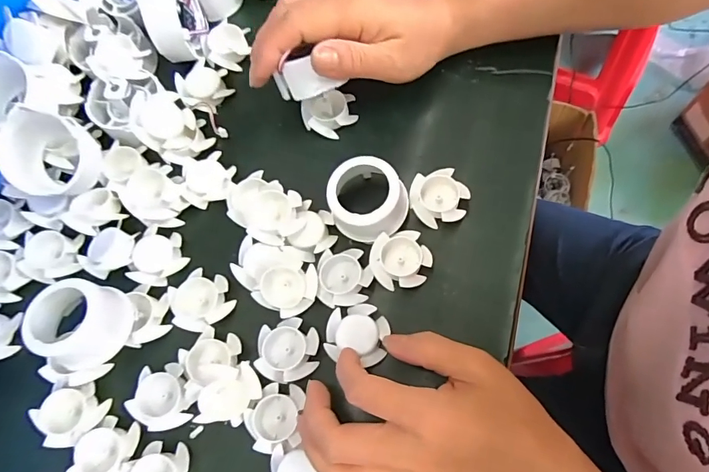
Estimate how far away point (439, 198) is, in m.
0.292
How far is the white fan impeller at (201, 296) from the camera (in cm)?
28.4
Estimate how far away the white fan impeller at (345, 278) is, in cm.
28.3
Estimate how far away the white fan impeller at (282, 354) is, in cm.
27.4
